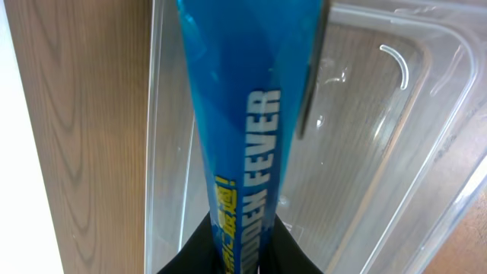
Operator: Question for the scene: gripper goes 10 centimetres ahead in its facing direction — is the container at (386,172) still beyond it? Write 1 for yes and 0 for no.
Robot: 0
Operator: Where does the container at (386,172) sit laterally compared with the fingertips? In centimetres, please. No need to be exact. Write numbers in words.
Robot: Right by ten centimetres.
